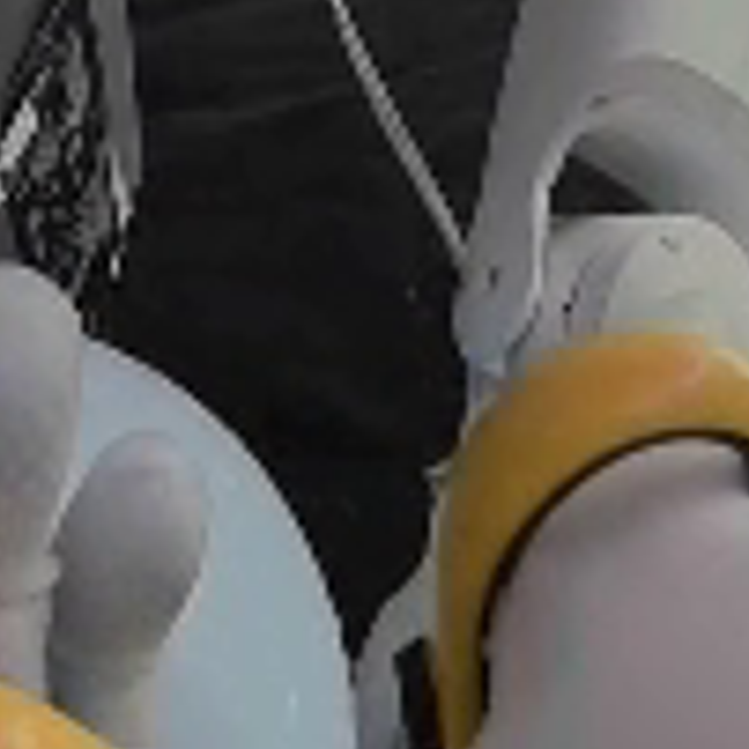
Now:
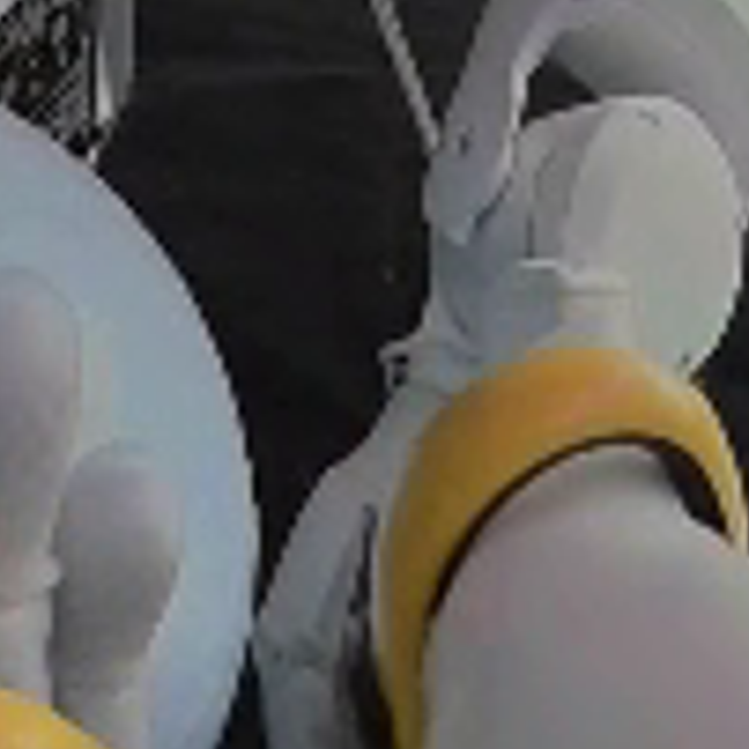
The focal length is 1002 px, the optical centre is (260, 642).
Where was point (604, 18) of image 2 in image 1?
[618, 123]
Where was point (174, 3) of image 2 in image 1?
[167, 57]
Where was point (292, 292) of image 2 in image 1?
[322, 331]
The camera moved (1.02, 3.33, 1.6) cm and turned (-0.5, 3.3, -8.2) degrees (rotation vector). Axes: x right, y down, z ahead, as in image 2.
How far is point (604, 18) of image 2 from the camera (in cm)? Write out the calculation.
In image 1: (618, 123)
Lens distortion: too large to triangulate
Depth: about 24.6 cm
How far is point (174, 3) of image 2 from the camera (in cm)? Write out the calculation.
In image 1: (167, 57)
Lens distortion: too large to triangulate
Depth: about 153.9 cm
